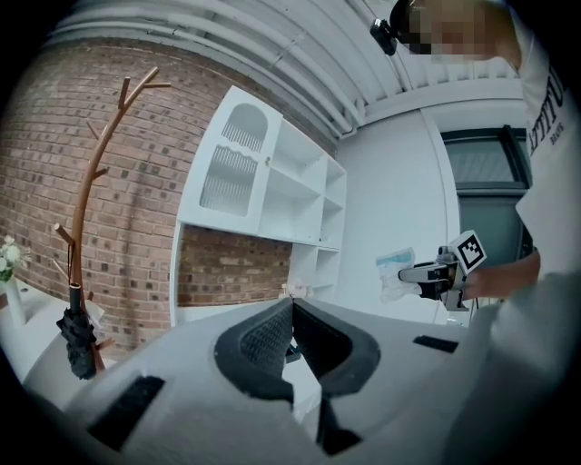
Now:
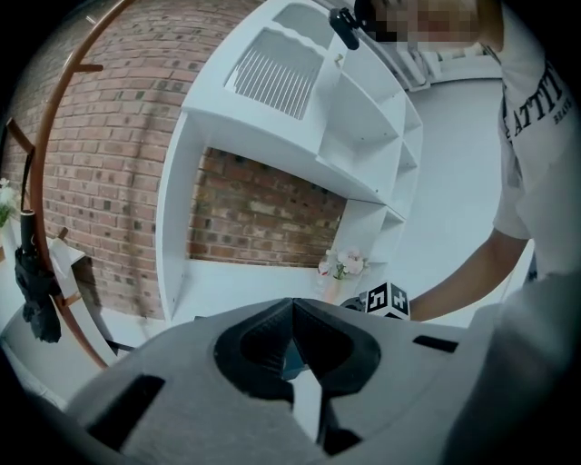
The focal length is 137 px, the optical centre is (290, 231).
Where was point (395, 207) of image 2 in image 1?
[327, 243]
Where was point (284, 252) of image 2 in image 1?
[251, 291]
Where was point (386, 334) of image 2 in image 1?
on the gripper
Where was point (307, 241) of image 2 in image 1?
[268, 279]
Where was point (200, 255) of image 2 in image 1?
[186, 303]
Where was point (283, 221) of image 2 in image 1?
[247, 268]
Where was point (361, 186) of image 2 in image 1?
[292, 241]
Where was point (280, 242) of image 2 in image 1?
[247, 284]
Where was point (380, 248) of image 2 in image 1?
[324, 275]
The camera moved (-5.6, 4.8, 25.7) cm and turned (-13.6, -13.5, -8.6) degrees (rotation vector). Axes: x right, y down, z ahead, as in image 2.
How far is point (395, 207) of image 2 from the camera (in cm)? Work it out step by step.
Match in image 1: (327, 243)
Lens distortion: too large to triangulate
Depth by eye: about 54.7 cm
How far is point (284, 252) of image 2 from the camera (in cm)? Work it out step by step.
Match in image 1: (251, 291)
Lens distortion: small
Without the rotation = (251, 291) rotated by (13.6, 13.5, 8.6) degrees = (280, 250)
Parallax in x = 280 - 284 = -4 px, too small to triangulate
Depth by eye: about 73.3 cm
